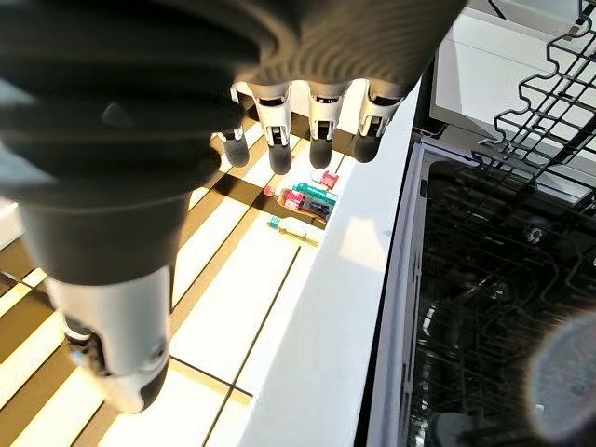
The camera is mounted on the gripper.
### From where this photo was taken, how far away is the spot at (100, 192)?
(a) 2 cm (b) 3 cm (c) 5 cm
(c) 5 cm

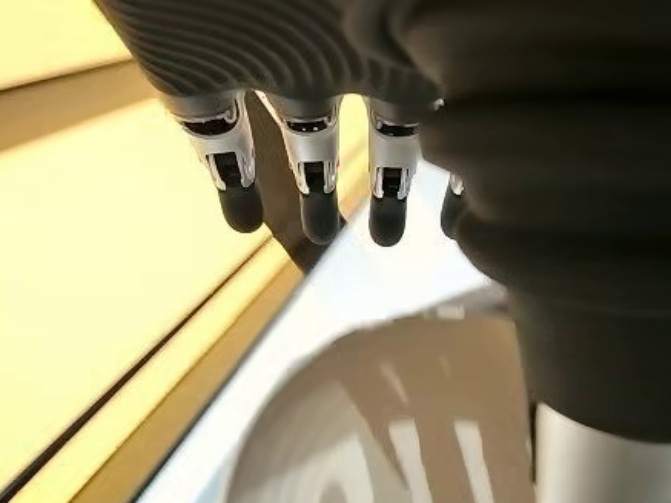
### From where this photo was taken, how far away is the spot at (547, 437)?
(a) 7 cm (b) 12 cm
(a) 7 cm

